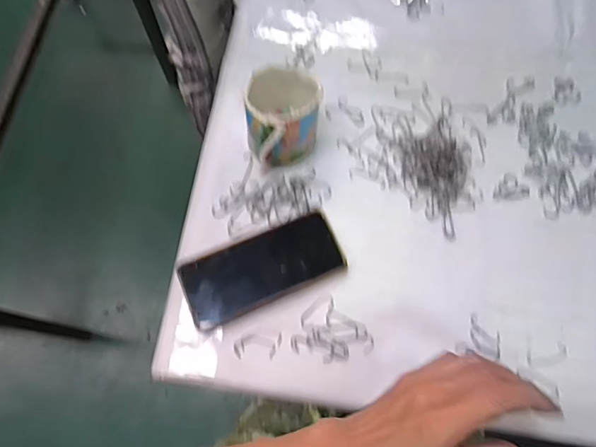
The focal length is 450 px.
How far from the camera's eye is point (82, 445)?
1181 millimetres

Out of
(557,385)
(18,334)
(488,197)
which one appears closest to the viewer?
(557,385)

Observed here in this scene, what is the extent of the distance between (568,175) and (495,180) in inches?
3.30

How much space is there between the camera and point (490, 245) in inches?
19.20

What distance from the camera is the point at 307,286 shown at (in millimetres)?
477

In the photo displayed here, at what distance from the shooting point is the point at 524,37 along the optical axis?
567 millimetres

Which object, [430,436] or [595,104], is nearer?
[430,436]

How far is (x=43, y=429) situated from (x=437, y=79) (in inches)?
50.15

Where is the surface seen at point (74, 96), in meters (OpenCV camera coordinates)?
(-0.696, -0.396, 1.439)

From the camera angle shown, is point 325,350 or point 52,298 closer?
point 325,350

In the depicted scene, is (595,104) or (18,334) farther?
(18,334)

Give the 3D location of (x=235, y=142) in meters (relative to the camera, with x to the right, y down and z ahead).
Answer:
(-0.075, -0.097, 0.545)

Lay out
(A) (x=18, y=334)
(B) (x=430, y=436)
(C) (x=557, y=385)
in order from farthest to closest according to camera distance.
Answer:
(A) (x=18, y=334) → (C) (x=557, y=385) → (B) (x=430, y=436)

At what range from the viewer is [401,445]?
0.27m

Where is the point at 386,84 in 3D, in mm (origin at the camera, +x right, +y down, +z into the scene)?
(112, -175, 562)

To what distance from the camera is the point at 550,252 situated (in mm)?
480

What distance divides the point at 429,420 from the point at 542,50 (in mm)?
504

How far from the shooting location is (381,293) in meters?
0.47

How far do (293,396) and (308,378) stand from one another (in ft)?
0.08

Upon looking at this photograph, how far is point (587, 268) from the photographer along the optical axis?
47.1 cm

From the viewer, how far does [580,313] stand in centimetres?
44.8

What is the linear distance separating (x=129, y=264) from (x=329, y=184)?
39.29 inches

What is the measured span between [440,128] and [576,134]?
16.2 centimetres
